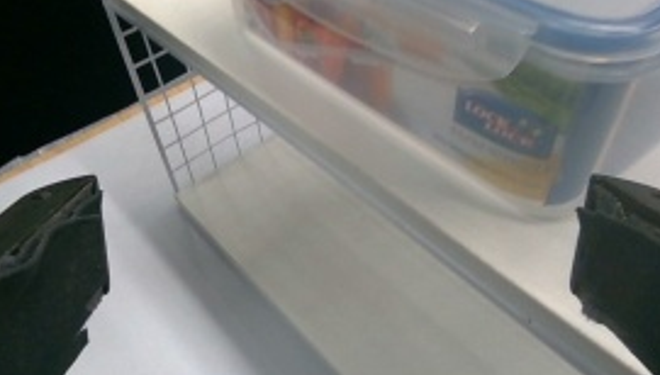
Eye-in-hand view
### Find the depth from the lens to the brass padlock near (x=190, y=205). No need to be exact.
I can't spot any brass padlock.

